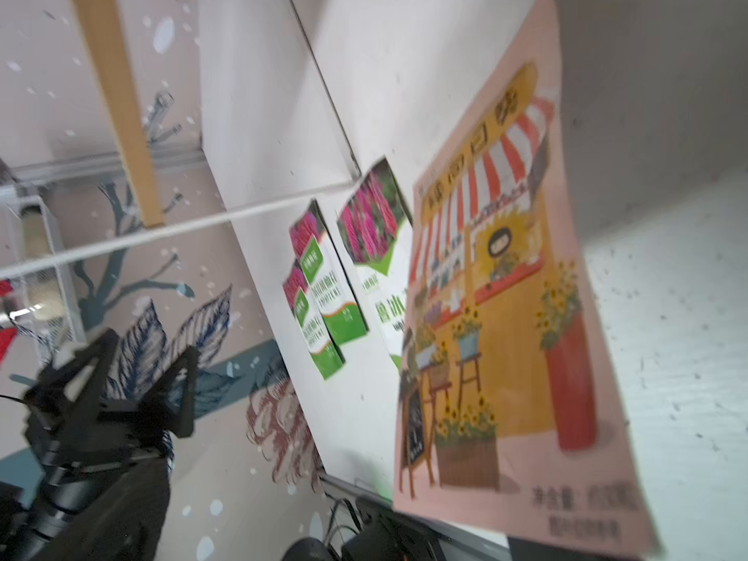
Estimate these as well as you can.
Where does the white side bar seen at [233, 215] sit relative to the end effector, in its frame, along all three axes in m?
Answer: 0.069 left / 0.016 up / 0.170 forward
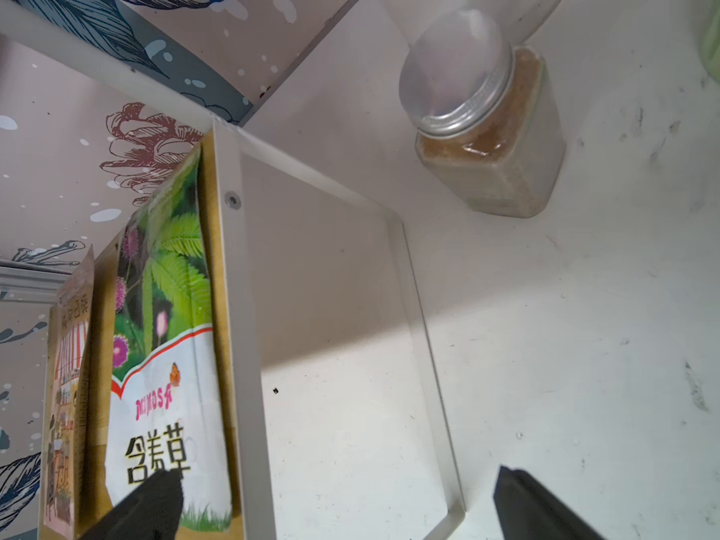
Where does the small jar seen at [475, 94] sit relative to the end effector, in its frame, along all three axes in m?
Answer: 0.051 right / 0.095 up / 0.081 forward
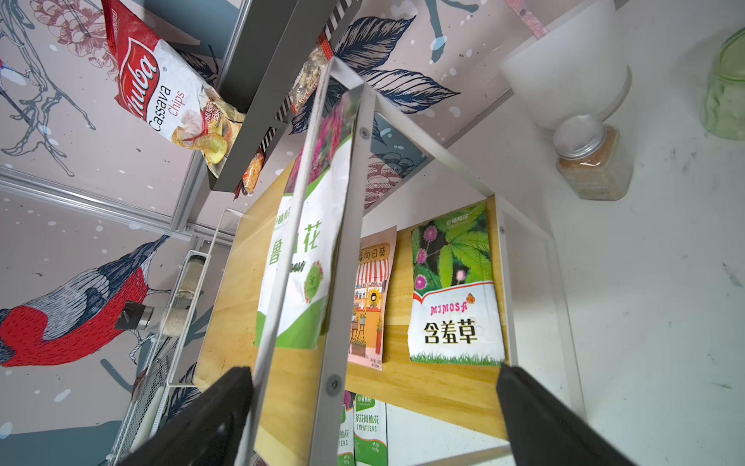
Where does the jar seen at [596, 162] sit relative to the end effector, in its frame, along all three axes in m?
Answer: 0.229 right / 0.026 up / 0.212 forward
